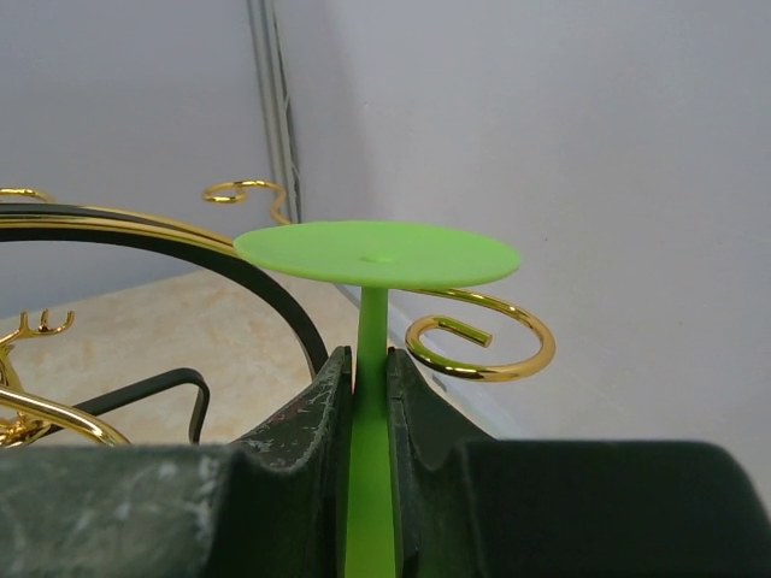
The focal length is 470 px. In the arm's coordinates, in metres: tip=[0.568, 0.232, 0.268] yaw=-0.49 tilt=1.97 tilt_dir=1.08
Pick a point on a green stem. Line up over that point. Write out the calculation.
Green stem: pixel (370, 512)
Spot straight below the gripper: (373, 357)
Offset right in the picture: about -0.001 m
Offset up in the picture: about -0.043 m
Picture right, in the arm's axes = (cos(yaw), sin(yaw)) = (cos(-0.49), sin(-0.49)) = (0.882, -0.471)
Picture up, in the arm's axes = (-sin(yaw), cos(yaw)) = (0.471, 0.882)
Move = offset right * picture right + offset up * picture up = -0.001 * (0.882, -0.471) + (-0.043) * (0.471, 0.882) = (-0.021, -0.037) m
Goal = tip + move = (0.568, 0.232) + (-0.021, -0.037) = (0.547, 0.195) m
Distance to move = sqrt((-0.021)^2 + (-0.037)^2) = 0.043 m
Already lined up (within 0.02 m)? 0.043 >= 0.02, so no
